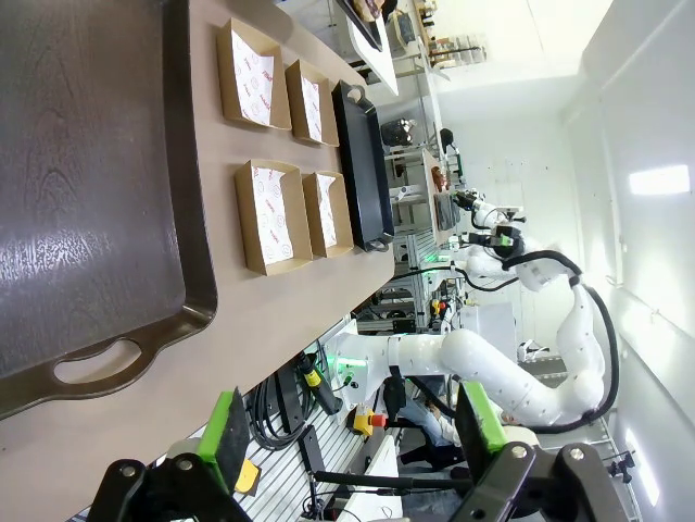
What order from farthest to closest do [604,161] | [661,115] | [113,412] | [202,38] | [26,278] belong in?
[604,161]
[661,115]
[202,38]
[113,412]
[26,278]

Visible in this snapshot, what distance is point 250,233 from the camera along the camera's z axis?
1.547 ft

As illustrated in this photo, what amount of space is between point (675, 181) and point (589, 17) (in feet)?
7.78

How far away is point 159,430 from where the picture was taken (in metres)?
0.31

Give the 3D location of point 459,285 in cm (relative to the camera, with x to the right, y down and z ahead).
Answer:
(90.9, 15.1, 307.1)

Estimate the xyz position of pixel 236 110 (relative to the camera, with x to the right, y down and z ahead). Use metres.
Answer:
(-0.139, -0.196, 0.454)

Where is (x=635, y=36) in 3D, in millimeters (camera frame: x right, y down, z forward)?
(2146, -1708, 1970)

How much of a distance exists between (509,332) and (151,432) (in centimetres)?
286.4

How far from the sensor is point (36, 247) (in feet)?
0.72

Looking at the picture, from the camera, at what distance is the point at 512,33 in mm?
3642

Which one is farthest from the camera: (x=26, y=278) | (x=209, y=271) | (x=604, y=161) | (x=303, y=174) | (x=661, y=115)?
(x=604, y=161)

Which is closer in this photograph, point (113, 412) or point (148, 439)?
point (113, 412)

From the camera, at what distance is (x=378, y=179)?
41.43 inches

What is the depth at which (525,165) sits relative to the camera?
417.8 cm

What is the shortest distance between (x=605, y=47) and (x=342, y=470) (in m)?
3.76

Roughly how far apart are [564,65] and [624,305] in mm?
2628

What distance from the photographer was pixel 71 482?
0.21 metres

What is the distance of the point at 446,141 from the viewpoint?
3618mm

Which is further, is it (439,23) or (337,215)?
(439,23)

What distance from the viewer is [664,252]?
2.33 m

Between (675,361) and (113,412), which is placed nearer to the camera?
(113,412)

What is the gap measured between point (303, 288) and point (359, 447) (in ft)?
2.54

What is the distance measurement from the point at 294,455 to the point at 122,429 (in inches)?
23.23
